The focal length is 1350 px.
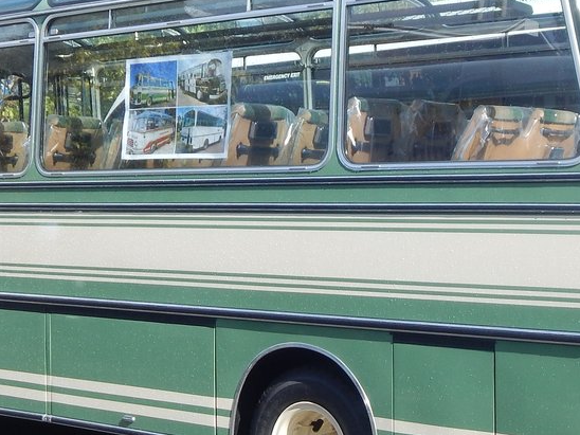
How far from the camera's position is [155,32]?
304 inches

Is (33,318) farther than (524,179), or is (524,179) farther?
(33,318)

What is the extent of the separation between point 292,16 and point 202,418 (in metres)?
2.18

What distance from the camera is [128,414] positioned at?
7.68 meters

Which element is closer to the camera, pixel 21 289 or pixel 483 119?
pixel 483 119

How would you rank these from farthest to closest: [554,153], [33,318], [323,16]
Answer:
[33,318], [323,16], [554,153]

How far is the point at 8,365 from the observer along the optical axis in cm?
843

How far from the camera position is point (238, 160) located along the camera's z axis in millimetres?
7151

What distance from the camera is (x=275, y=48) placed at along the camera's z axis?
7.11m

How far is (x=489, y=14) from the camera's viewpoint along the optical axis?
20.2 feet

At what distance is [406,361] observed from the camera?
630cm

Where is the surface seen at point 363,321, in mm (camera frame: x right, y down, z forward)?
(351, 494, 6442)

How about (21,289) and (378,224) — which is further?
(21,289)

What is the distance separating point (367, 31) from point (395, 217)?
973 mm

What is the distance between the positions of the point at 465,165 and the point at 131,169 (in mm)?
2348

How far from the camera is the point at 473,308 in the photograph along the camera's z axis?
6003 mm

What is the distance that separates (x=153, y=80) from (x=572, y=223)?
296cm

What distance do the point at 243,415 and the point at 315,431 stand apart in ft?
1.47

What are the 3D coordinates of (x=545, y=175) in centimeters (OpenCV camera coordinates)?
(109, -18, 573)

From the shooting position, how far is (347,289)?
6.53 metres

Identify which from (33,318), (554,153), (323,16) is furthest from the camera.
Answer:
(33,318)

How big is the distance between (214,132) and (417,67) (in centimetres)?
137

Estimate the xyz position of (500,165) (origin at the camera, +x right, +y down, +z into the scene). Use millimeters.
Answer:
(923, -228, 5926)
